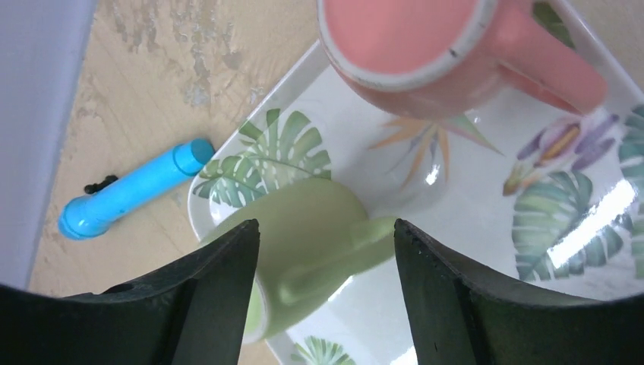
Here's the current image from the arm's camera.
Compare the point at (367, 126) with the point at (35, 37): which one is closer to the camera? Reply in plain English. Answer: the point at (367, 126)
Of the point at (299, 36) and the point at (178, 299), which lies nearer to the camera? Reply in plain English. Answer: Looks like the point at (178, 299).
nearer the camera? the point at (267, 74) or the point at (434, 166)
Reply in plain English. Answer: The point at (434, 166) is in front.
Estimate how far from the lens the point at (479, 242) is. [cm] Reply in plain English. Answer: I'd say 20.3 cm.
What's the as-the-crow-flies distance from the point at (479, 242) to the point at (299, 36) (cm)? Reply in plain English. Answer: Estimated: 18.1 cm.
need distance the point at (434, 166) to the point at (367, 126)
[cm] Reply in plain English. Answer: roughly 5.0 cm
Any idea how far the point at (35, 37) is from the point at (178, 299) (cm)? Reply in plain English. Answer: Roughly 40.8 cm.
